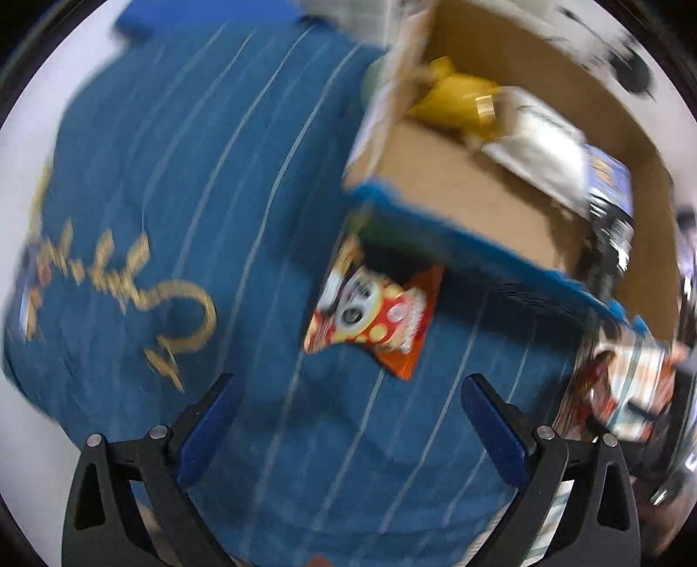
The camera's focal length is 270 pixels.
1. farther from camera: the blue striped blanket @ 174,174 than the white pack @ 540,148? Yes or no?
yes
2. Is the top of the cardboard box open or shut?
Open
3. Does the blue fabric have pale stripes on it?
Yes, pale stripes run across the blue fabric.
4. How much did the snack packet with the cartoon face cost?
Can't tell from the photo
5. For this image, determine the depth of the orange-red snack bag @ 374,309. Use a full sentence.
As far as I can tell, the orange-red snack bag @ 374,309 is 171 millimeters from the camera.
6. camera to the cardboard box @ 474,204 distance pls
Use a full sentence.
The image puts the cardboard box @ 474,204 at a depth of 209 millimeters.
